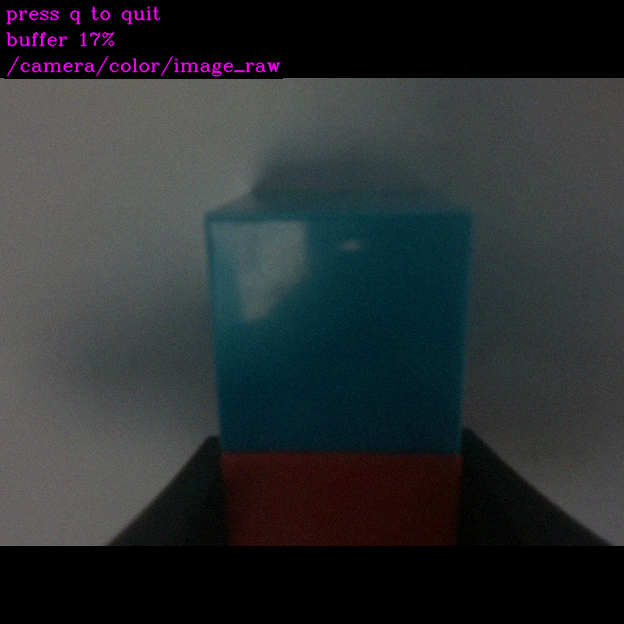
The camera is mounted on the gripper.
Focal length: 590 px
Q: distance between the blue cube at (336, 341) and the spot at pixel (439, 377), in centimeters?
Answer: Approx. 2.0 centimeters.
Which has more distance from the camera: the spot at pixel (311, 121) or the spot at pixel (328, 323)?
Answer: The spot at pixel (311, 121).
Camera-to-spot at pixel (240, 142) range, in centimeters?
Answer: Approx. 13.6 centimeters.
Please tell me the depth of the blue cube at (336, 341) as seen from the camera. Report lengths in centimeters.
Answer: Approx. 10.2 centimeters.
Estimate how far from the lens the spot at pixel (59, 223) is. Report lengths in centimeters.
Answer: Approx. 14.4 centimeters.
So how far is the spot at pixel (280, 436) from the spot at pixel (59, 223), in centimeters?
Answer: Approx. 7.9 centimeters.
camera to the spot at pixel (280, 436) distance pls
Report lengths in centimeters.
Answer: Approx. 10.8 centimeters.
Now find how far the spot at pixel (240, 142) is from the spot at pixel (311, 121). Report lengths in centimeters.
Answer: Approx. 1.7 centimeters.
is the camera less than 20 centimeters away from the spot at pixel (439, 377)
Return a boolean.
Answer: True
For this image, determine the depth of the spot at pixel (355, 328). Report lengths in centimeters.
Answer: Approx. 10.2 centimeters.
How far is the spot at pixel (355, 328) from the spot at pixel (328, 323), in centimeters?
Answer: Approx. 0.5 centimeters.
